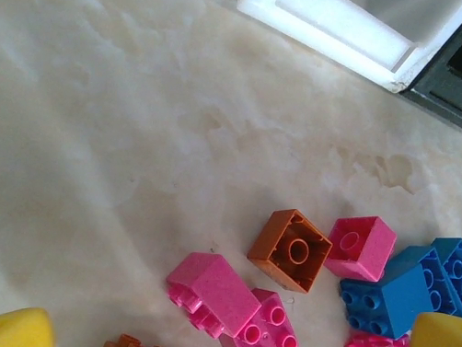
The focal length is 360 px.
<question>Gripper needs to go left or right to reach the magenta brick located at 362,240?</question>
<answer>Right, I think.</answer>
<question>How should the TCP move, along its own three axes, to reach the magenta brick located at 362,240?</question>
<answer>Shift 7.3 cm to the right, 3.8 cm down and 10.2 cm forward.</answer>
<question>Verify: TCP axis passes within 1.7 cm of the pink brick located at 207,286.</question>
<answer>no</answer>
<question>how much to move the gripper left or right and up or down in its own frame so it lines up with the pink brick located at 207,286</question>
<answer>To line the gripper up with the pink brick located at 207,286 in its own frame, it should move 1.0 cm to the left and 2.7 cm down.</answer>
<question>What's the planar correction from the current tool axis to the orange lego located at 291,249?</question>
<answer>The sideways and vertical offset from the gripper's axis to the orange lego located at 291,249 is 3.2 cm to the right and 3.9 cm down.</answer>
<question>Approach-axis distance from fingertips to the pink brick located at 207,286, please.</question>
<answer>Still 5.0 cm.</answer>
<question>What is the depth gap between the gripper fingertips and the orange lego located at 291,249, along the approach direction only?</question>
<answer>Roughly 9.4 cm ahead of the tips.</answer>
